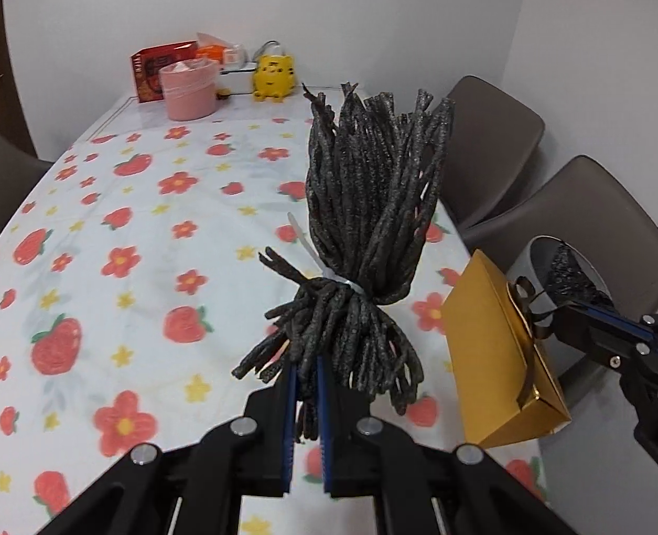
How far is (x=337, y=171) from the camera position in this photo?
13.3 centimetres

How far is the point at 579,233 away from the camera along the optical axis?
582 millimetres

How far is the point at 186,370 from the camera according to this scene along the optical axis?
27.0cm

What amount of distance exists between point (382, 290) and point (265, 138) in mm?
550

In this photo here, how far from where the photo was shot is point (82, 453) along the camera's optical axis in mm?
191

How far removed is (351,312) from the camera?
125 mm

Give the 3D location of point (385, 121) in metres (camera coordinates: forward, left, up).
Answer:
(0.121, -0.023, 0.060)

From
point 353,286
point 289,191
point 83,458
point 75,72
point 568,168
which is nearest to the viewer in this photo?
point 353,286

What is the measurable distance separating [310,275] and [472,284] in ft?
0.750

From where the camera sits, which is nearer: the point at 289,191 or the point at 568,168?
the point at 289,191

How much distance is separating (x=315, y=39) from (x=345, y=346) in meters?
0.984

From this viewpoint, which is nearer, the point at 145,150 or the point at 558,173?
the point at 145,150

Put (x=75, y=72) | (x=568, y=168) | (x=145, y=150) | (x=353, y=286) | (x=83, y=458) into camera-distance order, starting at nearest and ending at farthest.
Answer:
(x=353, y=286) < (x=83, y=458) < (x=145, y=150) < (x=568, y=168) < (x=75, y=72)

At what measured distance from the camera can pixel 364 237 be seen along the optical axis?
0.132 meters

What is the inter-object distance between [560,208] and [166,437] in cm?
85.2

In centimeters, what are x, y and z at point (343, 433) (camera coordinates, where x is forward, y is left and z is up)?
(7.5, -0.4, -4.2)

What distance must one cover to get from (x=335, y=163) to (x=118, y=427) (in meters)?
0.282

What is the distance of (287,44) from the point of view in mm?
793

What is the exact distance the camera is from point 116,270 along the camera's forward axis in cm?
33.7

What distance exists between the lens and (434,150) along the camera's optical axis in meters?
0.113

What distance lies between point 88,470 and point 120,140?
0.666 meters

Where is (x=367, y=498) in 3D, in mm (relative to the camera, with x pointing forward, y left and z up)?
(214, -35, -188)

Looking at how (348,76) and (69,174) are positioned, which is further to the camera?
(348,76)
